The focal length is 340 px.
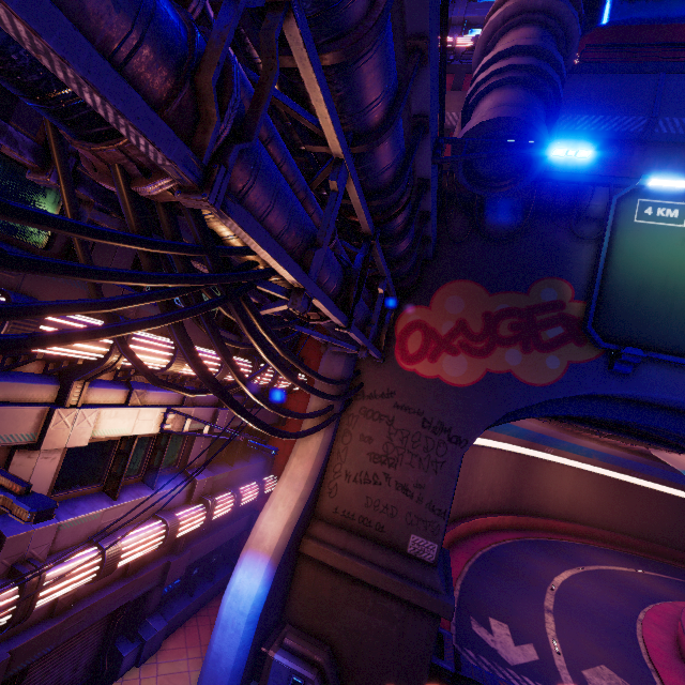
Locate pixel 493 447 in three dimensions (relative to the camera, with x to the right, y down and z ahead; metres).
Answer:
(14.80, 10.30, 33.47)

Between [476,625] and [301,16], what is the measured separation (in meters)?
23.4

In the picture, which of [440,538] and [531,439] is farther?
[531,439]

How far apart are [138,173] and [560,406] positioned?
15.5m

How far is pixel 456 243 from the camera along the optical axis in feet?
42.5

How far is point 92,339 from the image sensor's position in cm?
286

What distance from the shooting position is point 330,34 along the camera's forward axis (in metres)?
4.07

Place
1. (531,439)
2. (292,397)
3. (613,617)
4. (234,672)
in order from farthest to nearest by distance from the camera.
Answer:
1. (531,439)
2. (613,617)
3. (292,397)
4. (234,672)

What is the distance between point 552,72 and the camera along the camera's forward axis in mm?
9875

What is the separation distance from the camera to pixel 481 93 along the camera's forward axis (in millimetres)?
10492

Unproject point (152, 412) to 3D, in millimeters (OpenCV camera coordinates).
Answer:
(-4659, 1719, 8398)

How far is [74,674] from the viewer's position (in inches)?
345

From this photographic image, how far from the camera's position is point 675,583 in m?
33.3

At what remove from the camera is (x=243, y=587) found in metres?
9.26

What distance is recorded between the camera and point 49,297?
225 inches

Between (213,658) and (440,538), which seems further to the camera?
(440,538)

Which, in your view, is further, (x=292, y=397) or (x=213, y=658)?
(x=292, y=397)

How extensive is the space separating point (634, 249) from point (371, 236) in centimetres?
954

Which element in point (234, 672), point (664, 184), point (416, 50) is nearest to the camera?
point (416, 50)

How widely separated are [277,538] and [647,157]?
20.0 m

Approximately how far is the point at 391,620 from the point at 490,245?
1351cm

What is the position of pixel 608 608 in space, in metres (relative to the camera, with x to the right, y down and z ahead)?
(18.25, 18.25, 23.50)

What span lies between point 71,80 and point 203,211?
1.87m
